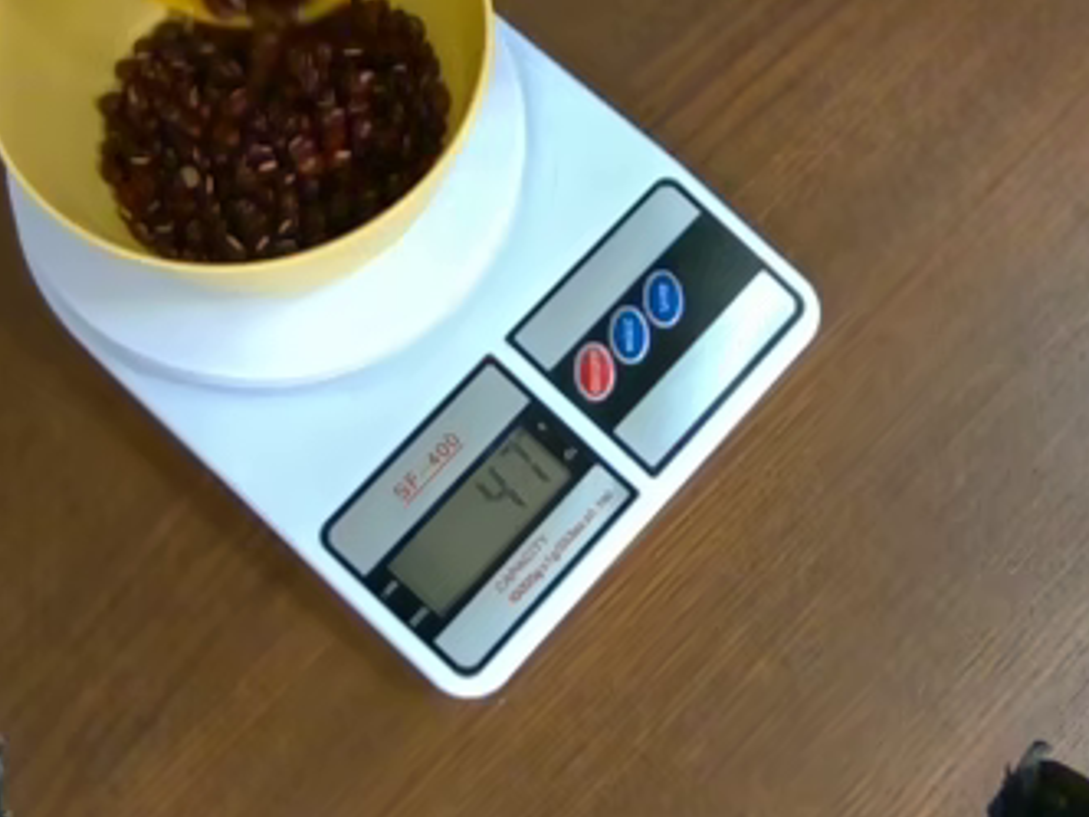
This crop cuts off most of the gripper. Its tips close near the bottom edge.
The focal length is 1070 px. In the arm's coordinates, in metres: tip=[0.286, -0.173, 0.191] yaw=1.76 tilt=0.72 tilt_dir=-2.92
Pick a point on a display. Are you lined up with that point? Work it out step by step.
Display: pixel (513, 483)
Spot straight below the gripper: (525, 751)
Error right in the picture ≈ -0.004 m
Error up in the picture ≈ 0.069 m
Picture right, in the arm's axes = (cos(yaw), sin(yaw)) = (cos(1.76), sin(1.76)) = (-0.188, 0.982)
Picture up, in the arm's axes = (-sin(yaw), cos(yaw)) = (-0.982, -0.188)
Move = error right × picture right + error up × picture up = -0.004 × (-0.188, 0.982) + 0.069 × (-0.982, -0.188) = (-0.067, -0.017) m
New position = tip + move = (0.286, -0.173) + (-0.067, -0.017) = (0.219, -0.190) m
Distance to move = √((-0.067)² + (-0.017)²) = 0.069 m
Lined up (within 0.02 m)? 0.069 ≥ 0.02, so no
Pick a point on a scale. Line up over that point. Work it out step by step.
Scale: pixel (460, 411)
Spot straight below the gripper: (525, 751)
Error right in the picture ≈ -0.018 m
Error up in the picture ≈ 0.088 m
Picture right, in the arm's axes = (cos(yaw), sin(yaw)) = (cos(1.76), sin(1.76)) = (-0.188, 0.982)
Picture up, in the arm's axes = (-sin(yaw), cos(yaw)) = (-0.982, -0.188)
Move = error right × picture right + error up × picture up = -0.018 × (-0.188, 0.982) + 0.088 × (-0.982, -0.188) = (-0.083, -0.034) m
New position = tip + move = (0.286, -0.173) + (-0.083, -0.034) = (0.203, -0.207) m
Distance to move = √((-0.083)² + (-0.034)²) = 0.090 m
Lined up to begin with (within 0.02 m)? 0.090 ≥ 0.02, so no
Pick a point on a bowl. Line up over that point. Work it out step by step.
Bowl: pixel (67, 14)
Spot straight below the gripper: (525, 751)
Error right in the picture ≈ -0.116 m
Error up in the picture ≈ 0.178 m
Picture right, in the arm's axes = (cos(yaw), sin(yaw)) = (cos(1.76), sin(1.76)) = (-0.188, 0.982)
Picture up, in the arm's axes = (-sin(yaw), cos(yaw)) = (-0.982, -0.188)
Move = error right × picture right + error up × picture up = -0.116 × (-0.188, 0.982) + 0.178 × (-0.982, -0.188) = (-0.153, -0.147) m
New position = tip + move = (0.286, -0.173) + (-0.153, -0.147) = (0.133, -0.320) m
Distance to move = √((-0.153)² + (-0.147)²) = 0.212 m
Lined up to begin with (within 0.02 m)? 0.212 ≥ 0.02, so no
